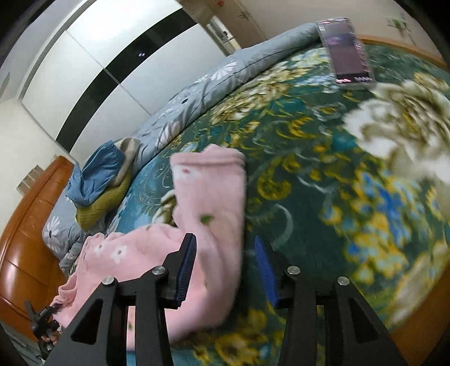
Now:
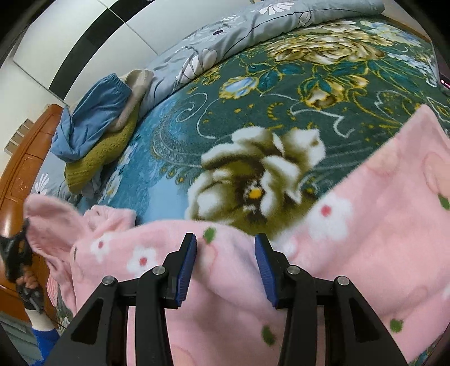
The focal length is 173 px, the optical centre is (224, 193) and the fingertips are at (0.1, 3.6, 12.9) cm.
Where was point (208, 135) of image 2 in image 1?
[166, 186]
